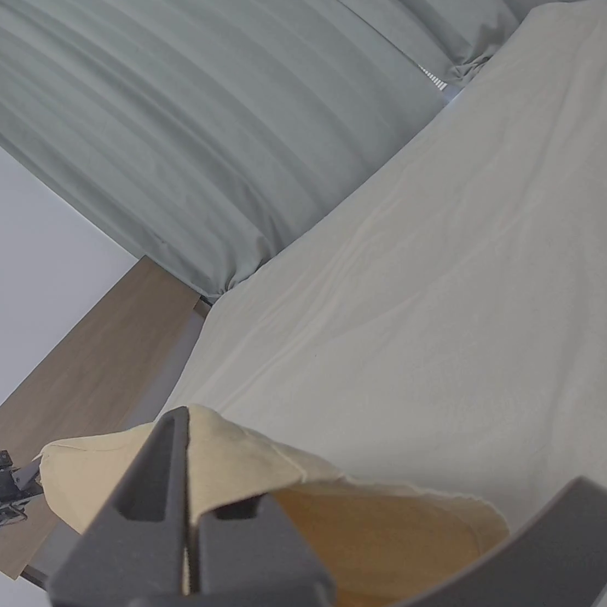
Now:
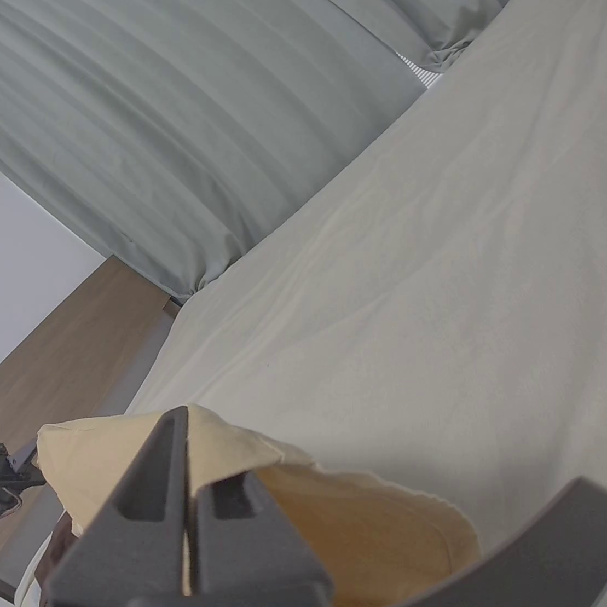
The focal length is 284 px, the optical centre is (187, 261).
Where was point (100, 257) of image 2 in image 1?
[133, 258]
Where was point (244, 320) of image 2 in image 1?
[284, 317]
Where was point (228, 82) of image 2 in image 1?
[263, 93]
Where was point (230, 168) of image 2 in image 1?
[263, 174]
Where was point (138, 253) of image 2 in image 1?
[169, 254]
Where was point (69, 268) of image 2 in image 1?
[103, 268]
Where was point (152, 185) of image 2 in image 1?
[186, 189]
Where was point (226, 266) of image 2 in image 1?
[257, 267]
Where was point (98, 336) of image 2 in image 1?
[134, 334]
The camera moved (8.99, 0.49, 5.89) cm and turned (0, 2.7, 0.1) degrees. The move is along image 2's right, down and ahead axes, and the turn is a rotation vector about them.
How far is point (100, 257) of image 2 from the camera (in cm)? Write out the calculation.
Same point in image 1: (133, 258)
Lens distortion: small
Without the rotation = (133, 258) rotated by (0, -2.7, -0.1) degrees = (119, 258)
Disparity in x = 119 - 100 = 19 px
Pixels from centre = 119 - 187 = -68 px
Depth = (focal length × move right - pixels from centre × move ahead) / disparity = (284 × 8.99 - (-68) × 5.89) / 19 = (2553.16 - (-400.52)) / 19 = 2953.68 / 19 = 155.5 cm
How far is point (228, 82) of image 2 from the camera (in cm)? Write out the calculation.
Same point in image 1: (263, 93)
Lens distortion: too large to triangulate
Depth by eye ≈ 87.9 cm
